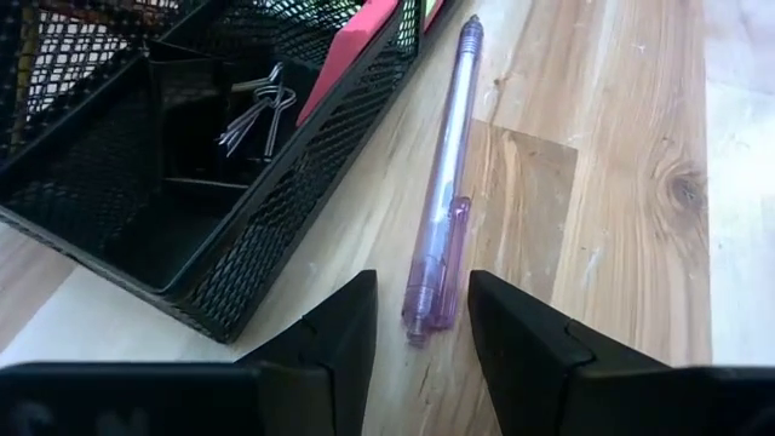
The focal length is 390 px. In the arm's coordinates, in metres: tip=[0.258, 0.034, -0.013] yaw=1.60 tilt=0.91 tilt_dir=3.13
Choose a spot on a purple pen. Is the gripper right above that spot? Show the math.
Purple pen: at (442, 193)
Spot straight below the gripper: (426, 289)
Offset right in the image ≈ 0.005 m
Offset up in the image ≈ 0.028 m
Image right, in the arm's axes = (cos(yaw), sin(yaw)) = (cos(1.60), sin(1.60)) = (-0.029, 1.000)
Image up, in the arm's axes = (-sin(yaw), cos(yaw)) = (-1.000, -0.029)
Move = offset right * image right + offset up * image up = 0.005 * (-0.029, 1.000) + 0.028 * (-1.000, -0.029) = (-0.028, 0.004) m
Goal = tip + move = (0.258, 0.034) + (-0.028, 0.004) = (0.230, 0.038) m
Distance to move = sqrt((-0.028)^2 + 0.004^2) = 0.028 m
Lined up (within 0.02 m)? 0.028 >= 0.02, so no
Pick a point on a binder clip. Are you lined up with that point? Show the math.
Binder clip: at (258, 103)
Spot straight below the gripper: (426, 289)
Offset right in the image ≈ -0.052 m
Offset up in the image ≈ 0.057 m
Image right, in the arm's axes = (cos(yaw), sin(yaw)) = (cos(1.60), sin(1.60)) = (-0.029, 1.000)
Image up, in the arm's axes = (-sin(yaw), cos(yaw)) = (-1.000, -0.029)
Move = offset right * image right + offset up * image up = -0.052 * (-0.029, 1.000) + 0.057 * (-1.000, -0.029) = (-0.055, -0.054) m
Goal = tip + move = (0.258, 0.034) + (-0.055, -0.054) = (0.203, -0.020) m
Distance to move = sqrt((-0.055)^2 + (-0.054)^2) = 0.077 m
Lined up (within 0.02 m)? 0.077 >= 0.02, so no
